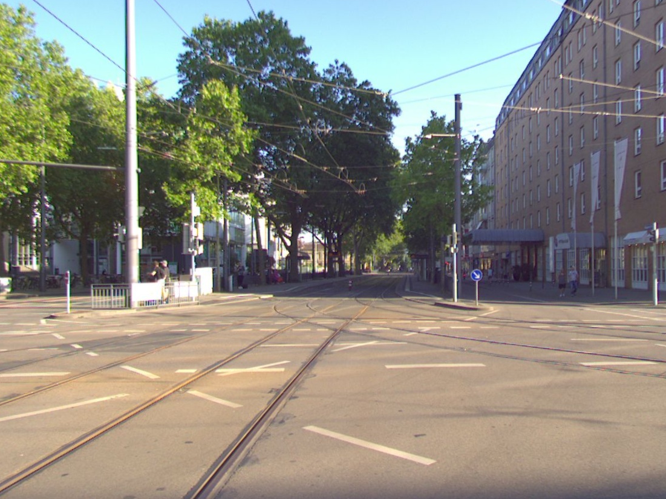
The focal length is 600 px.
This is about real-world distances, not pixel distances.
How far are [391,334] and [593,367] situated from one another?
593 centimetres

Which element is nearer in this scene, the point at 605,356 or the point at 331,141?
the point at 605,356

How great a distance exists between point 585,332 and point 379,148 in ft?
124

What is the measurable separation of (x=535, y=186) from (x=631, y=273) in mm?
28803

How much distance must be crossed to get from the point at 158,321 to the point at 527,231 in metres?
58.4

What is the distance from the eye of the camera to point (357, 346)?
12298 millimetres

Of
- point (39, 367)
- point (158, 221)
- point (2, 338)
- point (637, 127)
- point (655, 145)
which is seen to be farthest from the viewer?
point (158, 221)

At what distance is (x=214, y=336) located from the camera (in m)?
14.7

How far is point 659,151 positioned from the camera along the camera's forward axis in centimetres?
3498

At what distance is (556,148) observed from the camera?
57707 mm

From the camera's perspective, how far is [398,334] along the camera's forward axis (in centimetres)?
1436

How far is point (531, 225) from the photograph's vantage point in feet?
230

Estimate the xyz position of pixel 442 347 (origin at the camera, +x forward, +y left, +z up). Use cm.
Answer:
(1191, -220, -191)

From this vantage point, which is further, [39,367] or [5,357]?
[5,357]

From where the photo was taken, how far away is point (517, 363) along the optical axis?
953 centimetres

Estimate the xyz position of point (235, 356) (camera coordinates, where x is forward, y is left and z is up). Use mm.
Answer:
(11074, 1750, -1905)

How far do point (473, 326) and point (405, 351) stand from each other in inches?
238

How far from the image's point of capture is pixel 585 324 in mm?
16926

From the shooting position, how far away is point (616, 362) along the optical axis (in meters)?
9.56

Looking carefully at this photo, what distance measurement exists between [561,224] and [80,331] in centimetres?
4904

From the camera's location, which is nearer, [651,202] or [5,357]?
[5,357]

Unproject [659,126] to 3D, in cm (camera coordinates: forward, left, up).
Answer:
(3563, -1985, 726)

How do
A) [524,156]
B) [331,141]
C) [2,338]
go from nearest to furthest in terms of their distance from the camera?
[2,338], [331,141], [524,156]
